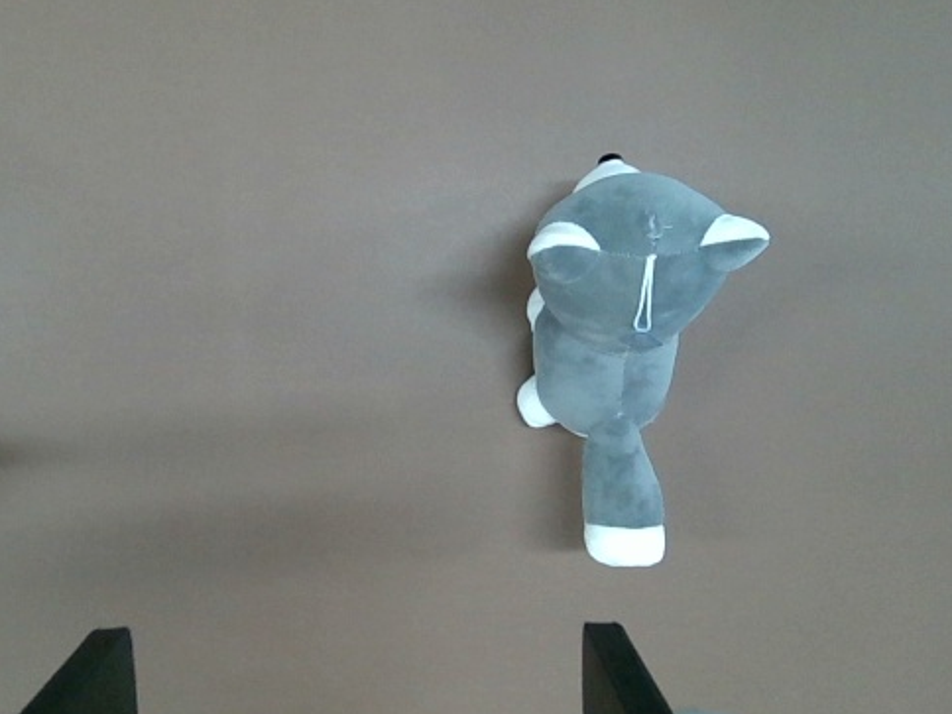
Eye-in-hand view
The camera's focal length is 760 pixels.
(1) In the image from the wrist camera, what shift lines the gripper up on the husky at (636, 360) (millimeters)?
Solution: Approximately 161mm right and 21mm up.
(2) The husky at (636, 360): still ahead of the fingertips after they advance 150mm in the direction they face? Answer yes or no.
Solution: Yes.
